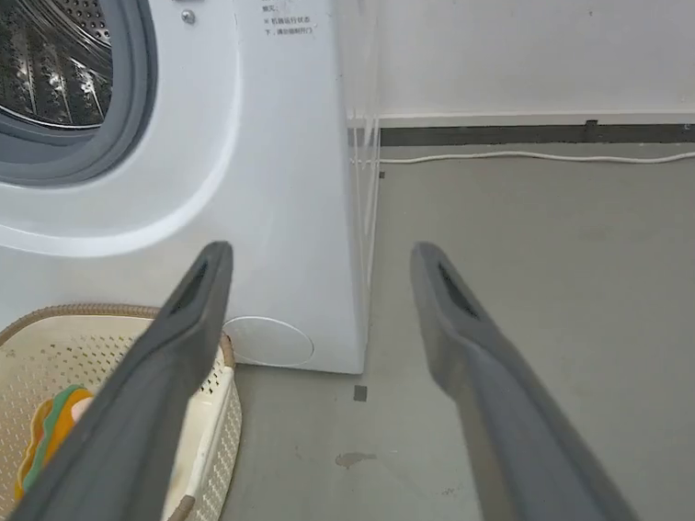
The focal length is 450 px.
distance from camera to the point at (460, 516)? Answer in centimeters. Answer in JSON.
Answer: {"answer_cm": 49.5}
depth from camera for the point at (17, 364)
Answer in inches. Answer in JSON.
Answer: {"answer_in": 19.8}
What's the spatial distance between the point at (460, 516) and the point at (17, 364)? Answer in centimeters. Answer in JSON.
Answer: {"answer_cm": 52.7}
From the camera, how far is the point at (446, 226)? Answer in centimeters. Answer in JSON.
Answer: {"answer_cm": 77.9}
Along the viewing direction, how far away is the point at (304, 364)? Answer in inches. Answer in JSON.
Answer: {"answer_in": 22.2}
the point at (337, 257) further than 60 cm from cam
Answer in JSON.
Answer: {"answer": false}
